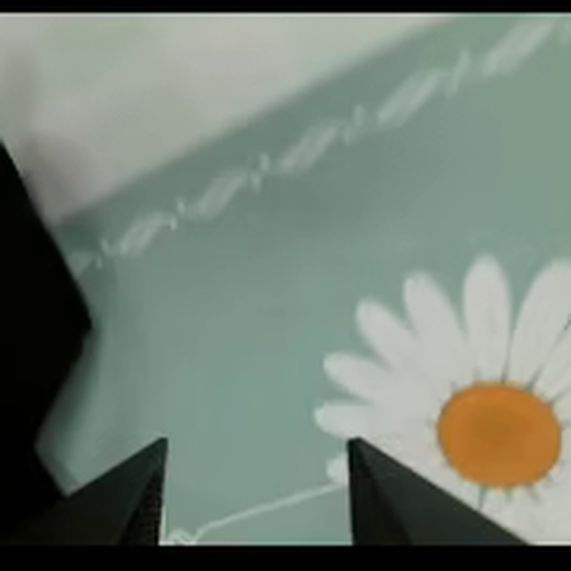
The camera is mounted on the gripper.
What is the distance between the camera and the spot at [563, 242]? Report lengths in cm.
24.1 centimetres
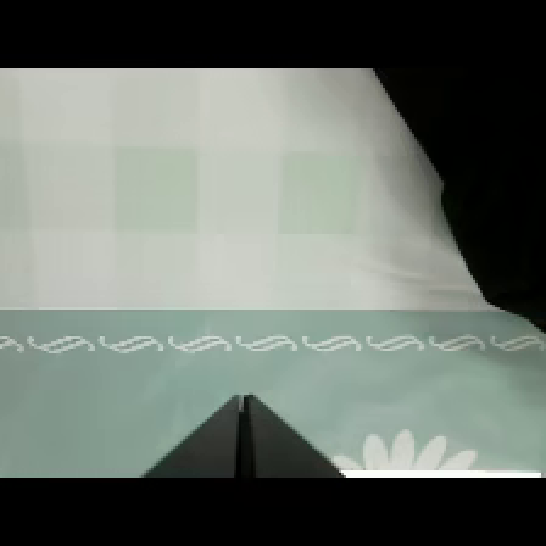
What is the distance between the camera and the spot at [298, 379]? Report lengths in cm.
32.4 centimetres
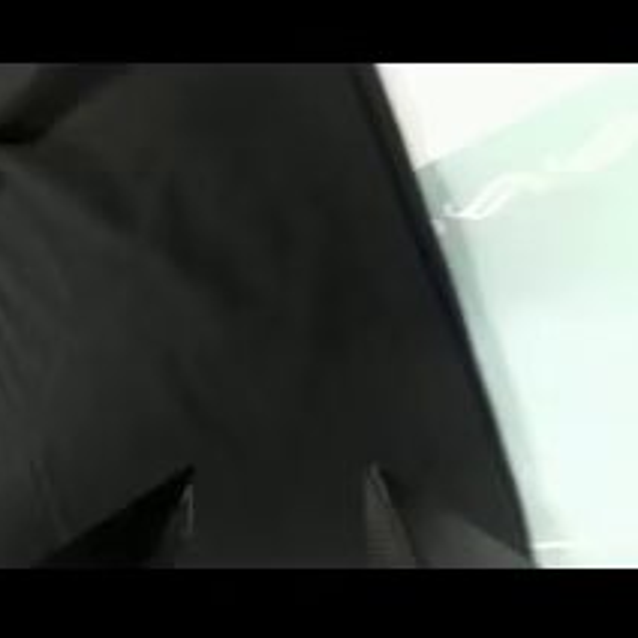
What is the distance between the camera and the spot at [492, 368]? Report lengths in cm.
24.3 centimetres
